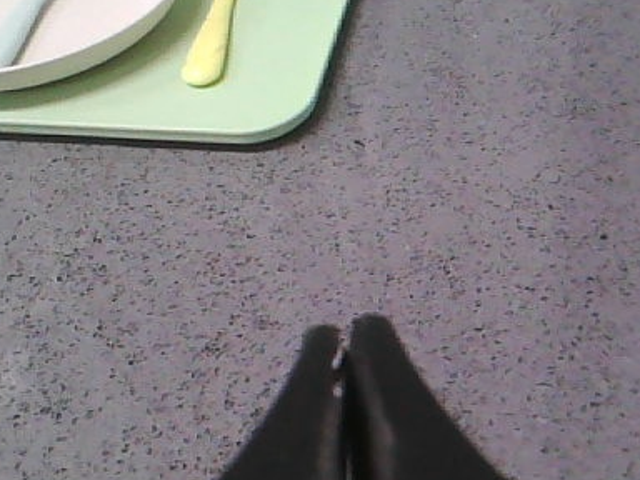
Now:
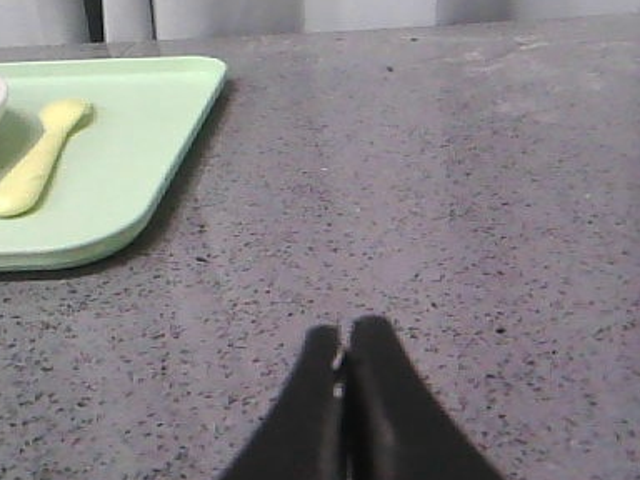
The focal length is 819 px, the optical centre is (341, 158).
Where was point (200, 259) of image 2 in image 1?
[358, 142]
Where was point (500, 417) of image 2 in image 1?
[594, 315]
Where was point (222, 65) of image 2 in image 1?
out of view
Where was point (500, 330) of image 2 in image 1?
[603, 237]
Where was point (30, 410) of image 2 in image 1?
[244, 271]
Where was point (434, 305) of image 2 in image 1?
[550, 207]
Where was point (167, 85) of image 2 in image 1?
out of view
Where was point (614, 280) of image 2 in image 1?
out of view
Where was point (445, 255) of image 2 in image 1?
[564, 157]
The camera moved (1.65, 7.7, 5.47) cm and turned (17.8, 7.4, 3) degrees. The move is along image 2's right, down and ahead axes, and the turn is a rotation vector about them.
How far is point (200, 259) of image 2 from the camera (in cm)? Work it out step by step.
Same point in image 1: (358, 142)
Lens distortion: small
Corrected for the turn = (358, 142) rotated by (-17.8, -7.4, -3) degrees = (255, 406)
Disparity in y = 406 - 259 = 147 px
Pixels from centre = 406 - 158 = 248 px
Depth = (focal length * move down - pixels from centre * move ahead) / disparity = (819 * 7.7 - 248 * 5.47) / 147 = (6306.3 - 1356.56) / 147 = 4949.74 / 147 = 33.7 cm
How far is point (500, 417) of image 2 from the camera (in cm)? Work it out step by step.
Same point in image 1: (594, 315)
Lens distortion: small
Corrected for the turn = (594, 315) rotated by (-17.8, -7.4, -3) degrees = (518, 582)
Disparity in y = 582 - 417 = 165 px
Pixels from centre = 582 - 158 = 424 px
Depth = (focal length * move down - pixels from centre * move ahead) / disparity = (819 * 7.7 - 424 * 5.47) / 165 = (6306.3 - 2319.28) / 165 = 3987.02 / 165 = 24.2 cm
